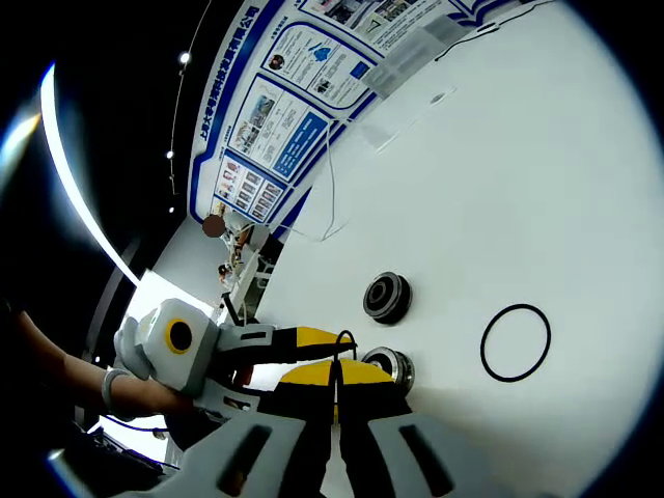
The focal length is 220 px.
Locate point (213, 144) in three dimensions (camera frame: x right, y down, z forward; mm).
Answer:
(-1700, -1559, 2418)

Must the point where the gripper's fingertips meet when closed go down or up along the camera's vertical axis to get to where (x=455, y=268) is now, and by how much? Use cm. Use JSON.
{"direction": "up", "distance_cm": 5.4}

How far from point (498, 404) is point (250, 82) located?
2678 mm

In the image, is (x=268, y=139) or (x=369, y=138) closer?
(x=369, y=138)

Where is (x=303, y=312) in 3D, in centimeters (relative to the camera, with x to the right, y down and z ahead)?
(-5.2, 9.0, 34.4)

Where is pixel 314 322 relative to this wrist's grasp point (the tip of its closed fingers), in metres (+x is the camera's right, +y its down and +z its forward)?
(-0.033, 0.028, 0.170)

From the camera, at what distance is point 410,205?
0.24 meters

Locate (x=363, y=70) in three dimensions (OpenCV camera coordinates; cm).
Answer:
(24.8, -168.0, 143.5)

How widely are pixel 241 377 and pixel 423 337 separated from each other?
6.72 inches

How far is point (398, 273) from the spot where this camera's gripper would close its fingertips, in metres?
0.10

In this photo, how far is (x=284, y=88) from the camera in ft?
5.58

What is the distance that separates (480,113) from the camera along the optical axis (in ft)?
0.63

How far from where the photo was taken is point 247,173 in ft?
9.06

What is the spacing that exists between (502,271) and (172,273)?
4840mm

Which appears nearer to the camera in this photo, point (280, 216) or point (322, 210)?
point (322, 210)

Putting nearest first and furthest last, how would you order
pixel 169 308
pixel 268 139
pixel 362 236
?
pixel 169 308 → pixel 362 236 → pixel 268 139

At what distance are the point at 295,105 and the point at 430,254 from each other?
2.35m

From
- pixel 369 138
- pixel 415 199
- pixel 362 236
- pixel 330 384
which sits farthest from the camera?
pixel 369 138

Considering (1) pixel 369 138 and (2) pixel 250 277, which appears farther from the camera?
(2) pixel 250 277

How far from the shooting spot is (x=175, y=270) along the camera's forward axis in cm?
358.7

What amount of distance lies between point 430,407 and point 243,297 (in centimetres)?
208.7

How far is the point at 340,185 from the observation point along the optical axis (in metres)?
0.57

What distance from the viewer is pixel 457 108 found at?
0.25 m

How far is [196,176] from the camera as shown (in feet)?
9.76

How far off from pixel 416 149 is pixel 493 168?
0.580 ft

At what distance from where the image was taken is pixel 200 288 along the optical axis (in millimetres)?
3721

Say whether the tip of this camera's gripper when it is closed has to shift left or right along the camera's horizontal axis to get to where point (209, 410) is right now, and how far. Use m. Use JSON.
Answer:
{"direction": "left", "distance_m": 0.105}
